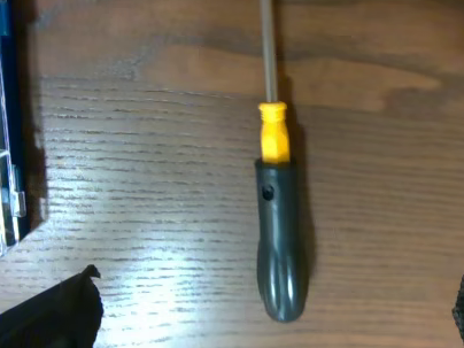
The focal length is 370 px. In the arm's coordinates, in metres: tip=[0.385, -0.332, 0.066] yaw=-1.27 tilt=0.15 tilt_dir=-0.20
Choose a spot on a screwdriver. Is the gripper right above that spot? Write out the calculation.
Screwdriver: pixel (281, 267)
Going straight down, the gripper lands at: (264, 210)
Gap right in the picture ≈ 0.008 m
Gap up in the picture ≈ -0.026 m
Picture right, in the arm's axes = (cos(yaw), sin(yaw)) = (cos(-1.27), sin(-1.27)) = (0.296, -0.955)
Picture up, in the arm's axes = (-sin(yaw), cos(yaw)) = (0.955, 0.296)
Move = gap right × picture right + gap up × picture up = 0.008 × (0.296, -0.955) + (-0.026) × (0.955, 0.296) = (-0.022, -0.015) m
Goal = tip + move = (0.385, -0.332) + (-0.022, -0.015) = (0.363, -0.347) m
Length of the move = √((-0.022)² + (-0.015)²) = 0.027 m
Lined up (within 0.02 m)? 0.027 ≥ 0.02, so no
